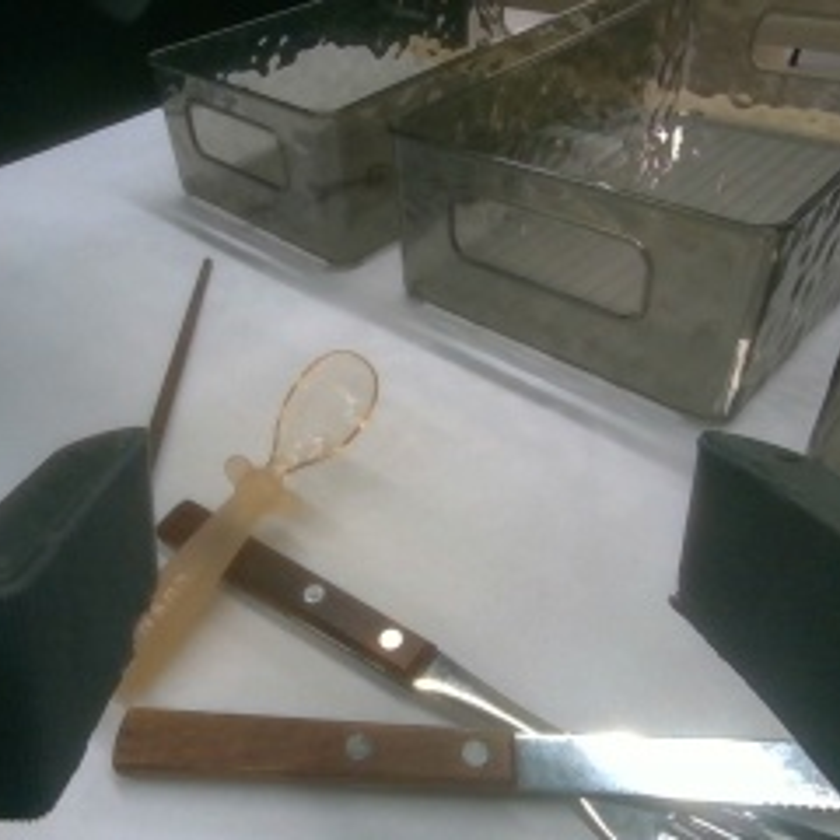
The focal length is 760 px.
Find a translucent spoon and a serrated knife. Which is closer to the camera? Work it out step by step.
Translucent spoon: at (330, 393), depth ≈ 29.9 cm
Serrated knife: at (197, 743), depth ≈ 18.6 cm
Depths: 18.6 < 29.9
Closer: serrated knife
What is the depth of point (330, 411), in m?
0.292
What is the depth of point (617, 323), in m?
0.264
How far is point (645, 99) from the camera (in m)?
0.433
